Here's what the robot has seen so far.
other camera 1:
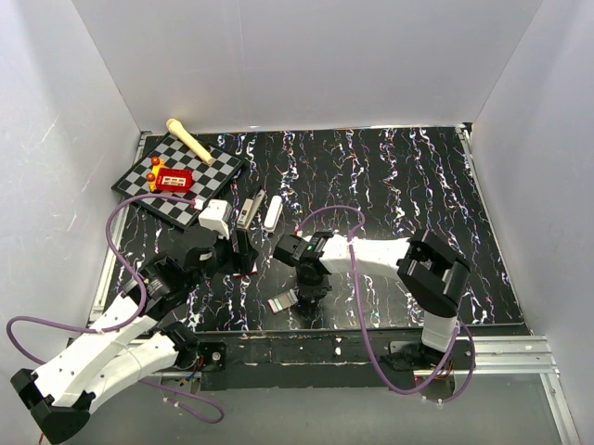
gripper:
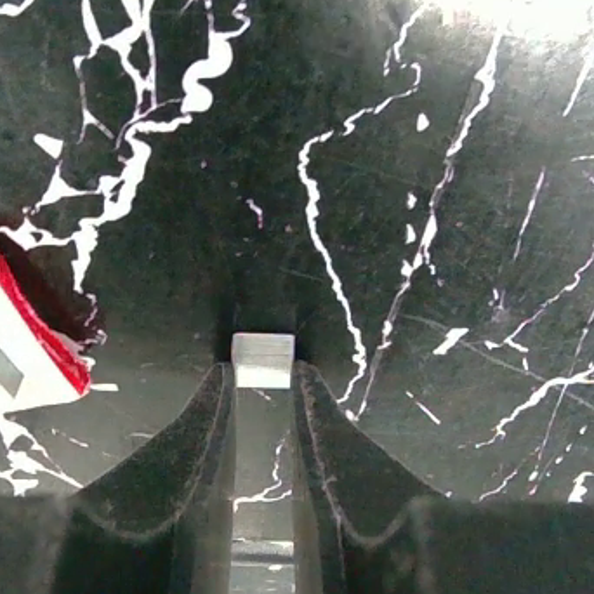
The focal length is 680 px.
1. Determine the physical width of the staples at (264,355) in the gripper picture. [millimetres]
13
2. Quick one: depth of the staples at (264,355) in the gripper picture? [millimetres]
147
